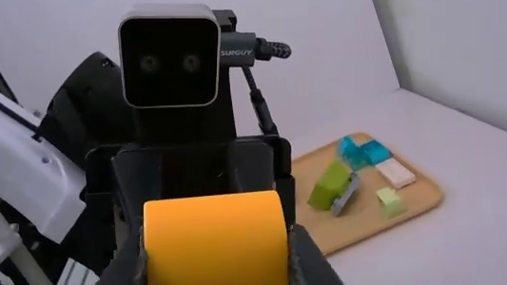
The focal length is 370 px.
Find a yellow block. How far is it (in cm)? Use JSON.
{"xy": [215, 249], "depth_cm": 8.1}
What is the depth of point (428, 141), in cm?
63.5
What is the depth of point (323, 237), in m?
0.533
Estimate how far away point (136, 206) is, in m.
0.135
